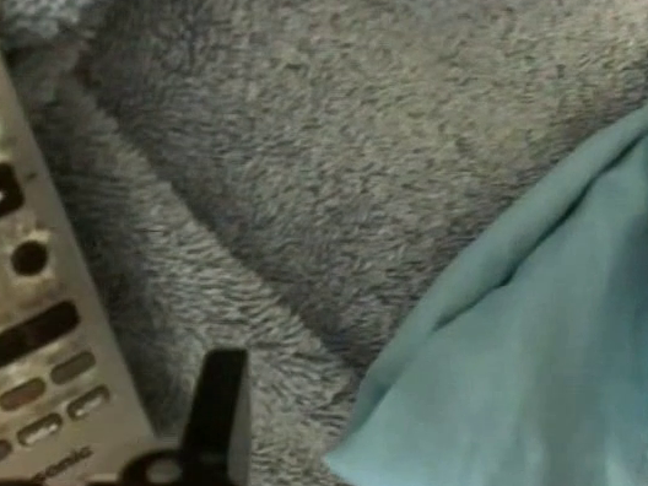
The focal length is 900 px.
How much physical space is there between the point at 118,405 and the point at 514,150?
4.94 inches

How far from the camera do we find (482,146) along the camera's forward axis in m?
0.236

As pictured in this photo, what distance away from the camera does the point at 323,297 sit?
21.6 centimetres

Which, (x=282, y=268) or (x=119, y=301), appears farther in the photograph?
(x=282, y=268)

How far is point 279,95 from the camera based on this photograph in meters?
0.204

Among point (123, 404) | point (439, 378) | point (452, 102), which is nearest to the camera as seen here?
point (123, 404)

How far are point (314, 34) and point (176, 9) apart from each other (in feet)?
0.107

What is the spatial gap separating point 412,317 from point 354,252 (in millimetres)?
21

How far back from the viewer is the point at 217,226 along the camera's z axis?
0.667 ft

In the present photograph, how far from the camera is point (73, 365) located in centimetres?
16.9

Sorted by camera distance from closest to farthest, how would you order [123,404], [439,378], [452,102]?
1. [123,404]
2. [439,378]
3. [452,102]

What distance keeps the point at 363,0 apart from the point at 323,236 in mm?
56

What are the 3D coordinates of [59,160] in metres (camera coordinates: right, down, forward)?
(-0.053, -0.016, 0.180)

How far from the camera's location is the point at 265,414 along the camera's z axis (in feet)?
0.666

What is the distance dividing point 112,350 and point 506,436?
0.091m

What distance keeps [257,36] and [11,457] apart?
3.97 inches

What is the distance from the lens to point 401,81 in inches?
8.73

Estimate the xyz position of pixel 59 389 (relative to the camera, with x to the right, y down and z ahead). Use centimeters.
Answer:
(-5.0, 2.8, 17.0)

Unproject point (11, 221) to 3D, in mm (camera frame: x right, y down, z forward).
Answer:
(-53, -4, 154)

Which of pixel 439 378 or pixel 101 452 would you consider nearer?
pixel 101 452

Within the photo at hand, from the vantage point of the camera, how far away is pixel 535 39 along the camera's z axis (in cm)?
24.3

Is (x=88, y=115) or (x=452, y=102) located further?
(x=452, y=102)

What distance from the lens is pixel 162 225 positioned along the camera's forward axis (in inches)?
7.33
